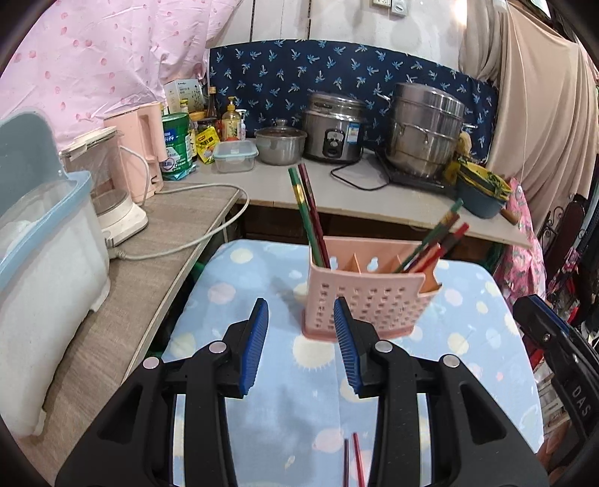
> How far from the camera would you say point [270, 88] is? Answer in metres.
0.895 m.
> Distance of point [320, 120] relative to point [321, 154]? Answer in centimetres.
12.6 cm.
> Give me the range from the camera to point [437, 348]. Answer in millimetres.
303 mm.
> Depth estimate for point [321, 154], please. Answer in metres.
0.786 m.
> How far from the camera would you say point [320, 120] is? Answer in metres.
0.720 m.
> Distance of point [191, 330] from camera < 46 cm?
Yes.
